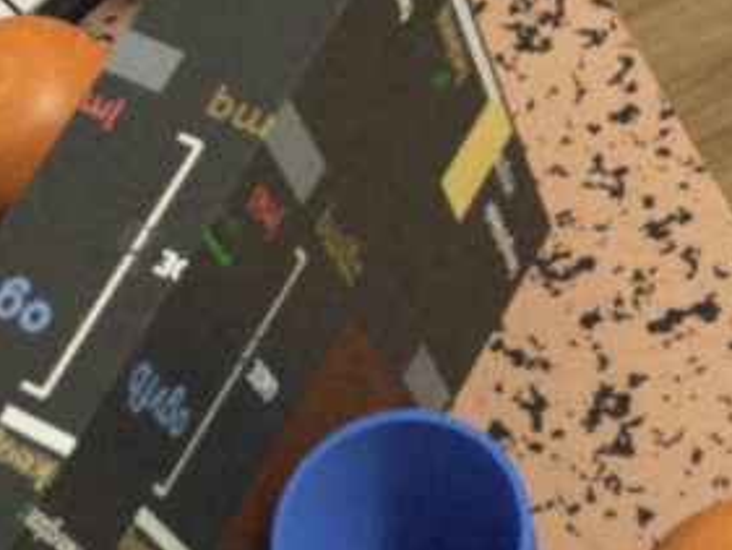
Question: Please tell me the depth of the spot at pixel (360, 56) as seen from the camera.
Answer: 23.3 in

Question: depth from camera for the spot at pixel (102, 84)
Answer: 22.8 in

Question: The spot at pixel (423, 465) is how far from the camera?
Answer: 26.4 in

Question: How far back from the lens is the spot at pixel (480, 269)?
Answer: 28.8 in

Question: Estimate how far from the lens the spot at pixel (566, 506) is.
Answer: 28.9 in

